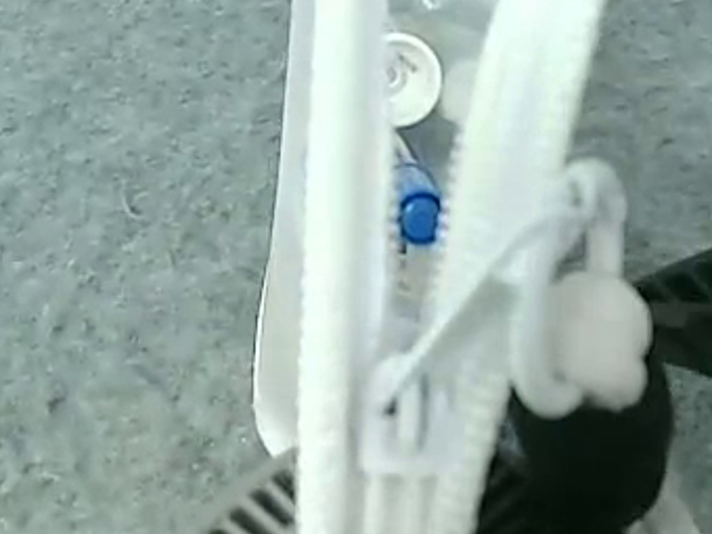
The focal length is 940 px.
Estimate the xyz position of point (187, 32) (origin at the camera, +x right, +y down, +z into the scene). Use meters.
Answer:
(-0.055, -0.077, 0.324)

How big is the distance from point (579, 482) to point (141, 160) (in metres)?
0.234

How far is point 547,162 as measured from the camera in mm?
85

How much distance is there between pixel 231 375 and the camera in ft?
0.866

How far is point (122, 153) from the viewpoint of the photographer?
1.010 ft

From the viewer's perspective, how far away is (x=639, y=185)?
254mm

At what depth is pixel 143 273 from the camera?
28.6 cm

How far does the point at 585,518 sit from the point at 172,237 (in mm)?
209

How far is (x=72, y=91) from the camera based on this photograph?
325 mm

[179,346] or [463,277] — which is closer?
[463,277]

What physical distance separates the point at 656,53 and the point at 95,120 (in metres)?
0.177

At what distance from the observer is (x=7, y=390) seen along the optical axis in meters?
0.281

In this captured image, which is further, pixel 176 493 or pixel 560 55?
pixel 176 493

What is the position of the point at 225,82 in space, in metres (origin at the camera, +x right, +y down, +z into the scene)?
(-0.041, -0.058, 0.310)

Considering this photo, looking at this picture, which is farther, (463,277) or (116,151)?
(116,151)

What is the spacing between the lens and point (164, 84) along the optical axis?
31.6 cm

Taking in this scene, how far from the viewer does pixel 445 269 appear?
8.9cm

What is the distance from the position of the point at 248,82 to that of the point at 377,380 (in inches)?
9.06

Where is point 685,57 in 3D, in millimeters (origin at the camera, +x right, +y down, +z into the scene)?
(95, -61, 267)

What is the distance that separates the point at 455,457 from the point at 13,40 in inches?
11.75

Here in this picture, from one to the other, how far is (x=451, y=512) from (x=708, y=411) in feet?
0.506

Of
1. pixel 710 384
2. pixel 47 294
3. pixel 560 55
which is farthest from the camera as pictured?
pixel 47 294

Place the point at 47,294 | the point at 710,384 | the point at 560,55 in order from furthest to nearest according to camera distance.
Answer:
the point at 47,294, the point at 710,384, the point at 560,55
